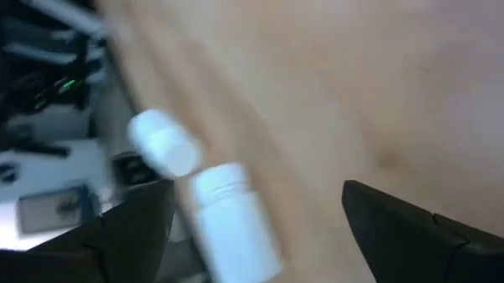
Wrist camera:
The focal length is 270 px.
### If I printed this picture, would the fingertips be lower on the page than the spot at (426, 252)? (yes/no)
no

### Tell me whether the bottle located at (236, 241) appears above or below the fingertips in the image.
below

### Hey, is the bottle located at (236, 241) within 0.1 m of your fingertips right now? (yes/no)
yes

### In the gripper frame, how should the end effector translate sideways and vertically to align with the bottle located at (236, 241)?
0.013 m to the left and 0.064 m down

